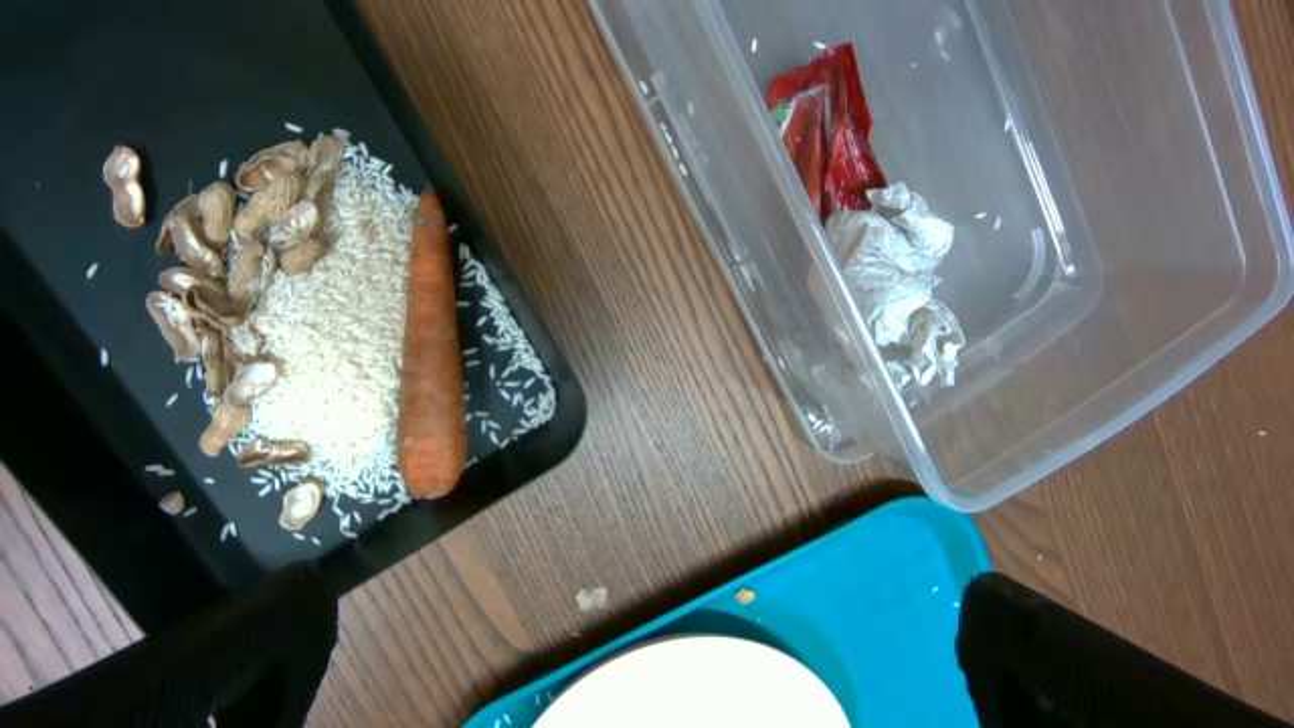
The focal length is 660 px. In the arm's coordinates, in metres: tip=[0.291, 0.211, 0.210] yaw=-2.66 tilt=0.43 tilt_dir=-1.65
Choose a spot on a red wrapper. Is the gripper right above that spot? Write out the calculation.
Red wrapper: pixel (815, 92)
Where the gripper would land: (538, 396)
Error right in the image: about 0.120 m
Error up in the image: about 0.137 m
Image right, in the arm's axes = (cos(yaw), sin(yaw)) = (cos(-2.66), sin(-2.66)) = (-0.886, -0.463)
Image up, in the arm's axes = (-sin(yaw), cos(yaw)) = (0.463, -0.886)
Move = error right * image right + error up * image up = 0.120 * (-0.886, -0.463) + 0.137 * (0.463, -0.886) = (-0.043, -0.177) m
New position = tip + move = (0.291, 0.211) + (-0.043, -0.177) = (0.248, 0.034) m
Length of the move = sqrt((-0.043)^2 + (-0.177)^2) = 0.182 m
Lined up (within 0.02 m)? 0.182 >= 0.02, so no
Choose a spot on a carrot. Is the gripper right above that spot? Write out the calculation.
Carrot: pixel (429, 431)
Where the gripper would land: (538, 396)
Error right in the image: about -0.045 m
Error up in the image: about -0.009 m
Image right, in the arm's axes = (cos(yaw), sin(yaw)) = (cos(-2.66), sin(-2.66)) = (-0.886, -0.463)
Image up, in the arm's axes = (-sin(yaw), cos(yaw)) = (0.463, -0.886)
Move = error right * image right + error up * image up = -0.045 * (-0.886, -0.463) + (-0.009) * (0.463, -0.886) = (0.036, 0.029) m
New position = tip + move = (0.291, 0.211) + (0.036, 0.029) = (0.327, 0.240) m
Length of the move = sqrt(0.036^2 + 0.029^2) = 0.046 m
Lined up (within 0.02 m)? 0.046 >= 0.02, so no
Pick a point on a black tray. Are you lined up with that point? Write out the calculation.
Black tray: pixel (176, 79)
Where the gripper would land: (538, 396)
Error right in the image: about -0.139 m
Error up in the image: about 0.129 m
Image right, in the arm's axes = (cos(yaw), sin(yaw)) = (cos(-2.66), sin(-2.66)) = (-0.886, -0.463)
Image up, in the arm's axes = (-sin(yaw), cos(yaw)) = (0.463, -0.886)
Move = error right * image right + error up * image up = -0.139 * (-0.886, -0.463) + 0.129 * (0.463, -0.886) = (0.183, -0.050) m
New position = tip + move = (0.291, 0.211) + (0.183, -0.050) = (0.474, 0.161) m
Length of the move = sqrt(0.183^2 + (-0.050)^2) = 0.190 m
Lined up (within 0.02 m)? 0.190 >= 0.02, so no
